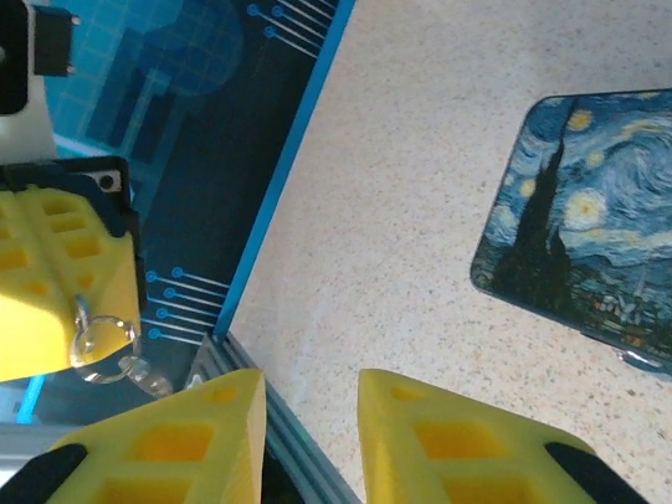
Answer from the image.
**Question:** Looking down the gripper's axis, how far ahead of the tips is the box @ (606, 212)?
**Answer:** 6.0 inches ahead.

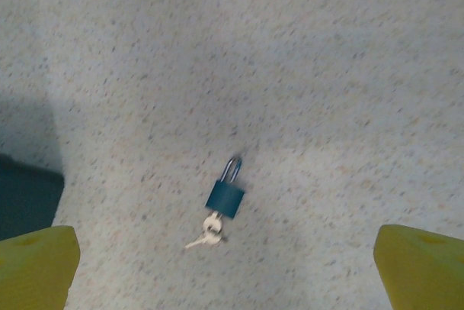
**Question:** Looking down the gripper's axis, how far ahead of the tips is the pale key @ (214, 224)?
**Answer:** 4.4 inches ahead.

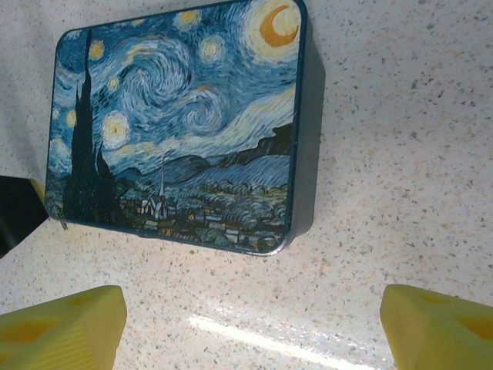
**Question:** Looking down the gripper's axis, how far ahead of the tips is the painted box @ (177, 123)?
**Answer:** 3.7 inches ahead.

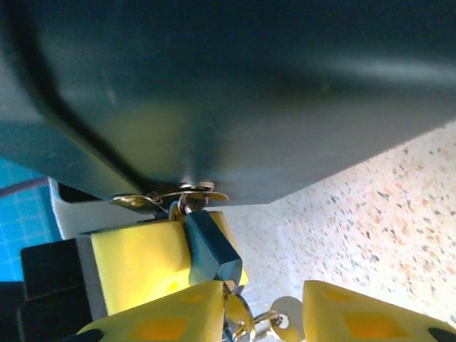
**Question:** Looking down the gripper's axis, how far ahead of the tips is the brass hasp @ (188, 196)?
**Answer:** 0.9 inches ahead.

